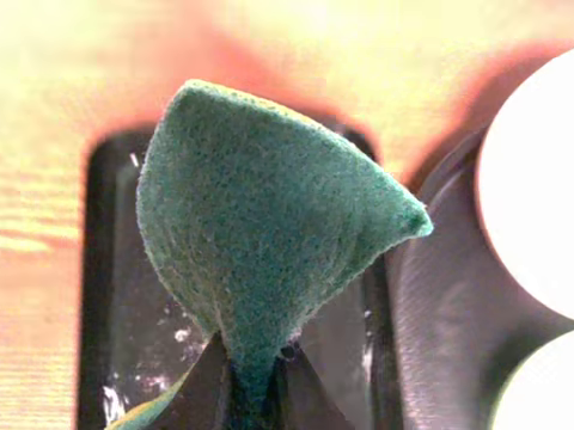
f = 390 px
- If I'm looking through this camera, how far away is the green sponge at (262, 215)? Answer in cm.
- 7.6 cm.
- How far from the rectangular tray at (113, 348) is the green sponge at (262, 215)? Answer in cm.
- 22.2 cm.
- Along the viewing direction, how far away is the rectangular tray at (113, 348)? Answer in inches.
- 9.7 in.
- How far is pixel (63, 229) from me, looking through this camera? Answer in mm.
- 263 mm.
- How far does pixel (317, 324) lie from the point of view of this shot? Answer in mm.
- 269 mm.
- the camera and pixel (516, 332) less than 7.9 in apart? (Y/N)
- N.
